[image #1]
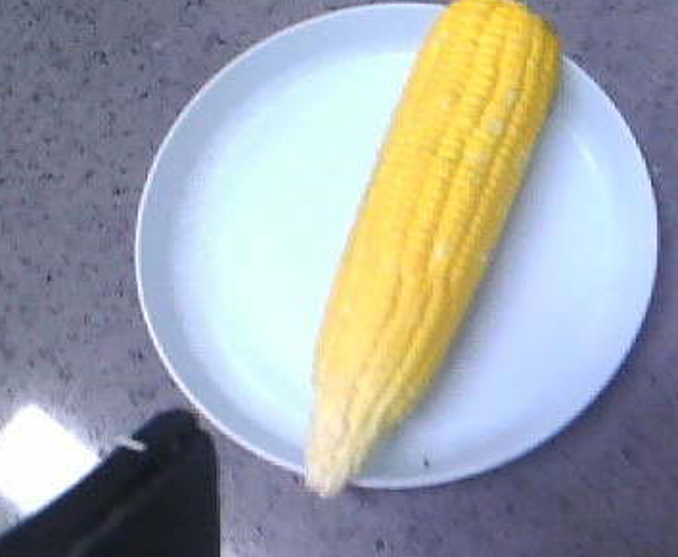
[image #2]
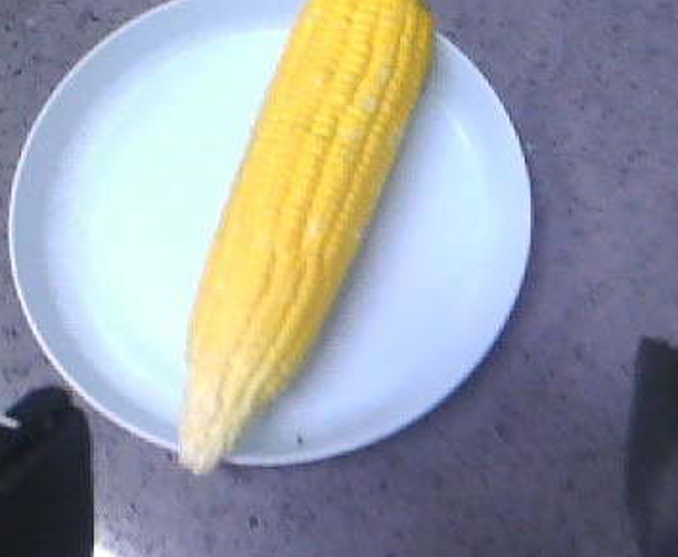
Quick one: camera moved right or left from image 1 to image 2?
right
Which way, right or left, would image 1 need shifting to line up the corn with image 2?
left
